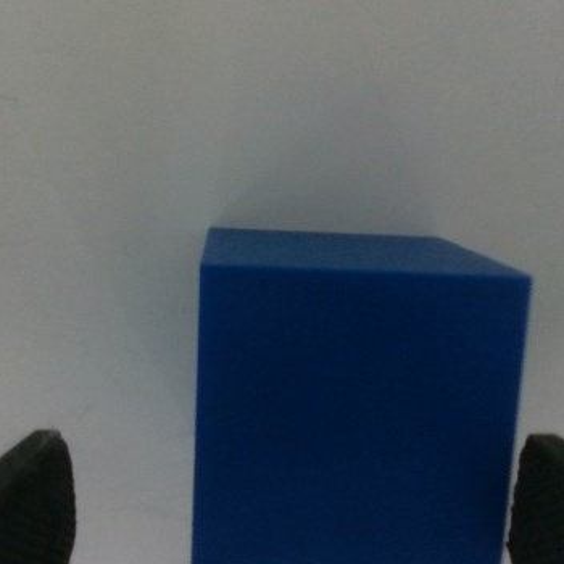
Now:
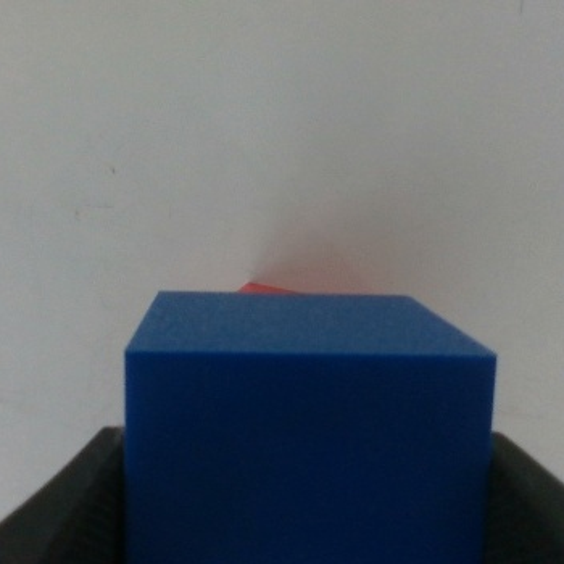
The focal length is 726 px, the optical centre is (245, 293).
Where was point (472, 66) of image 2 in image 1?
out of view
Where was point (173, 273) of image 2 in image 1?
out of view
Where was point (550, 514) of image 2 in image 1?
on the gripper
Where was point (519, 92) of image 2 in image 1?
out of view
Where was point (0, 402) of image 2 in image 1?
out of view
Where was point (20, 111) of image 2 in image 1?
out of view
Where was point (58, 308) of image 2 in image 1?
out of view
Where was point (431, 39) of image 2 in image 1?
out of view
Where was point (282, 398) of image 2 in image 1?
moved
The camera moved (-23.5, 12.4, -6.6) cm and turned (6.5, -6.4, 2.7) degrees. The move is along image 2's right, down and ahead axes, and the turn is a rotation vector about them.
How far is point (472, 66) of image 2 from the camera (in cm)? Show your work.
In image 1: out of view, so can't triangulate
Depth ~ 24.0 cm
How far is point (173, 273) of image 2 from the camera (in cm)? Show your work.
In image 1: out of view, so can't triangulate
Depth ~ 24.9 cm
